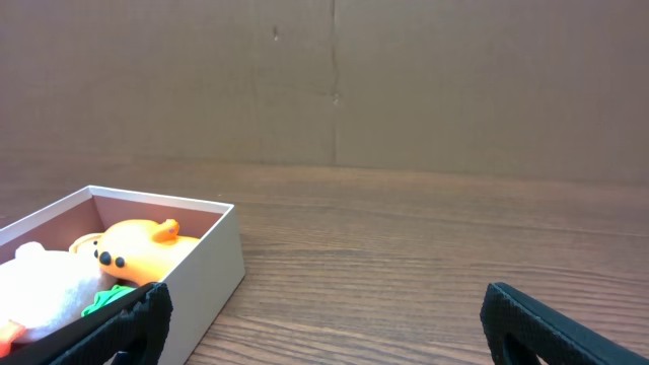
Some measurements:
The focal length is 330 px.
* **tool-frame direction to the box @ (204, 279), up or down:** down
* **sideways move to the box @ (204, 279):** left by 104 millimeters
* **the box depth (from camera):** 288 millimeters
